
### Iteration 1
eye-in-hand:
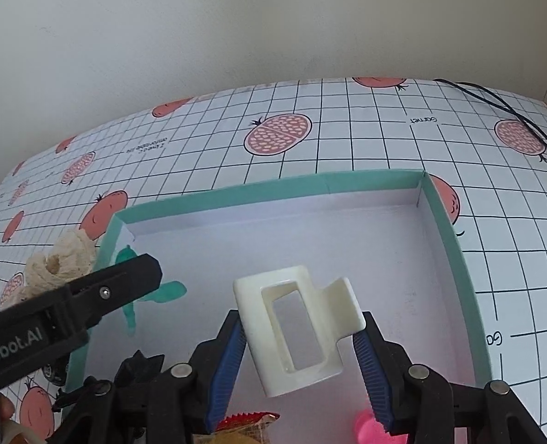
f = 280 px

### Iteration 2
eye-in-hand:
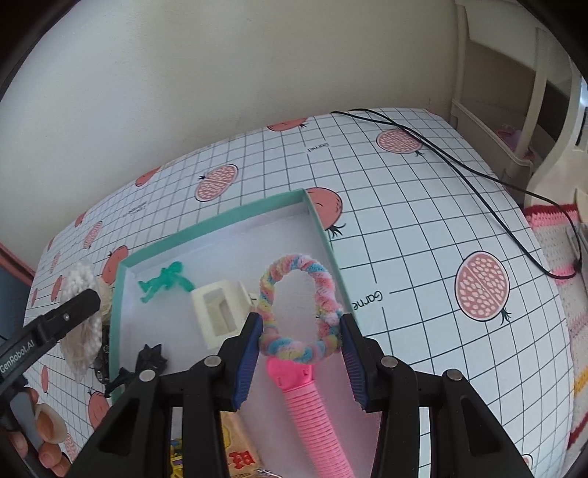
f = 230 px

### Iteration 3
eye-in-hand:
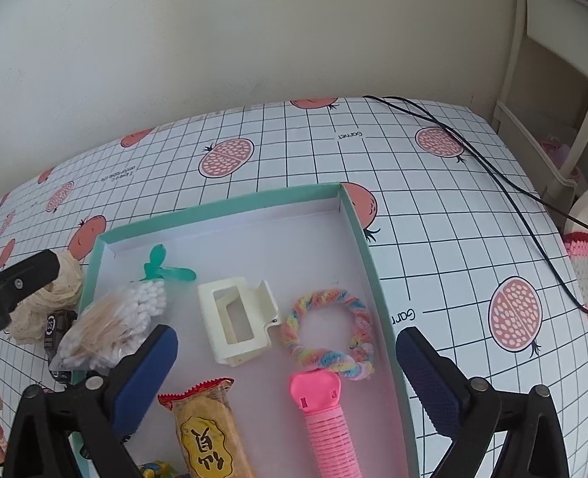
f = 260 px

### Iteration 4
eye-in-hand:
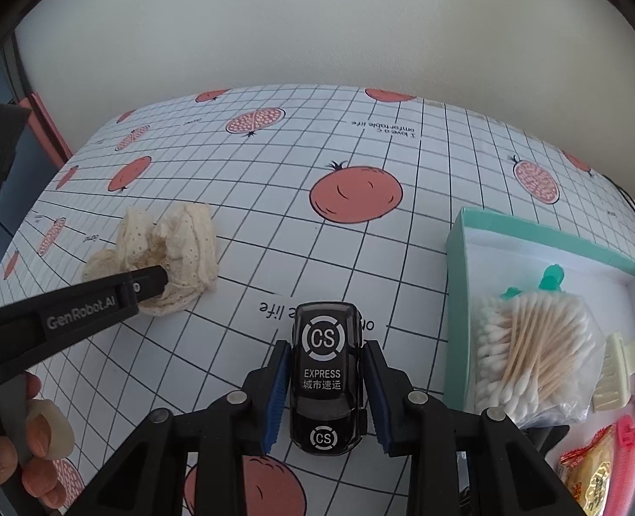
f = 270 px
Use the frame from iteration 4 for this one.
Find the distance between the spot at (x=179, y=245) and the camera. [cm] around 15.2 cm
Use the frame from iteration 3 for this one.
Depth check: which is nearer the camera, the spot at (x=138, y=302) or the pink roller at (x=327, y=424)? the pink roller at (x=327, y=424)
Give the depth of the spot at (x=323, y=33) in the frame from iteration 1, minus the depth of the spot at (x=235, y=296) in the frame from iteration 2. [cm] 16.3 cm
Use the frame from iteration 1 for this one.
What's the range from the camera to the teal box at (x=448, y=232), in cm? around 13.0 cm
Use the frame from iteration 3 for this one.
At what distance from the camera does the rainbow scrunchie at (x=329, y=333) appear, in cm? around 16.3 cm
